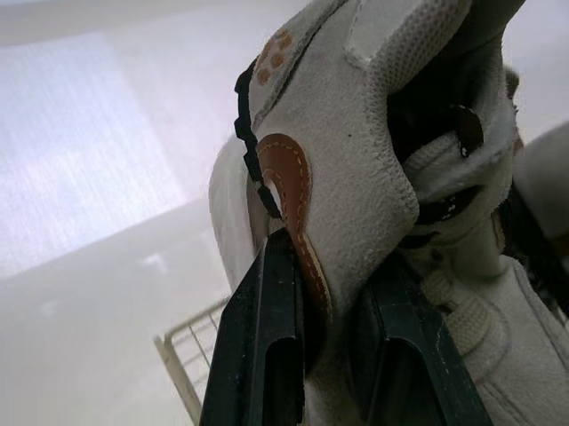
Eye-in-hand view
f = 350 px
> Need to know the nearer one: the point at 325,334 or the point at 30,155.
point at 325,334
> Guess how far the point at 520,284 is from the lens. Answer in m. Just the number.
0.105
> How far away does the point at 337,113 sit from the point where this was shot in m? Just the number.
0.066
